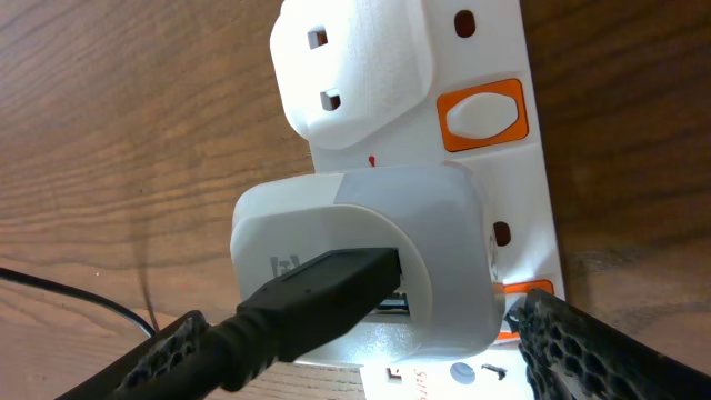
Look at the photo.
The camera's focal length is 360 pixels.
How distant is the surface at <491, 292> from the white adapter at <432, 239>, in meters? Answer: 0.016 meters
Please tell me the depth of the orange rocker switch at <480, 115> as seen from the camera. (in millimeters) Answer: 93 millimeters
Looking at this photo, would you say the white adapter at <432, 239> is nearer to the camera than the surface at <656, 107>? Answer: yes
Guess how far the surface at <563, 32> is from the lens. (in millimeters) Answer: 102 millimeters
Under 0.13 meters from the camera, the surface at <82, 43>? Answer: no
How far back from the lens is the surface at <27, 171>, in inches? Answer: 9.8 inches
